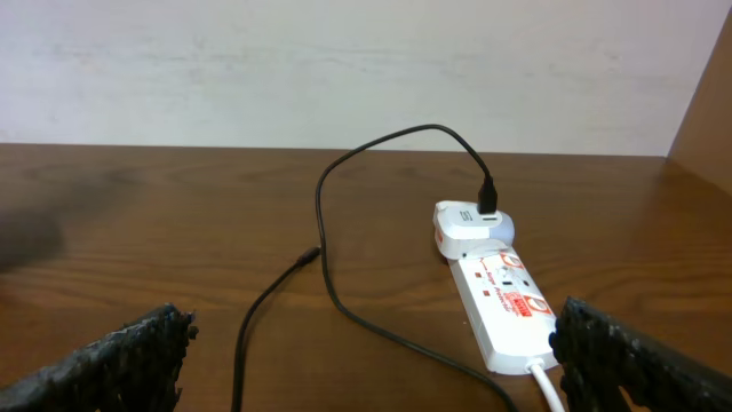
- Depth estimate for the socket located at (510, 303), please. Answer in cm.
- Looks like 29 cm.
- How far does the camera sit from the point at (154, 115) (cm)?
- About 58 cm from the camera.
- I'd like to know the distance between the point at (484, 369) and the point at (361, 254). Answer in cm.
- Somewhere around 16 cm.
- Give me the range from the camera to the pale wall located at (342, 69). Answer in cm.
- It's 55 cm away.
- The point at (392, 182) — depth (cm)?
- I'd estimate 52 cm.
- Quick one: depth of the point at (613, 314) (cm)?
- Around 32 cm.
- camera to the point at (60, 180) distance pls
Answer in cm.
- It's about 52 cm away.
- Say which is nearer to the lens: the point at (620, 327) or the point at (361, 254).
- Looks like the point at (620, 327).
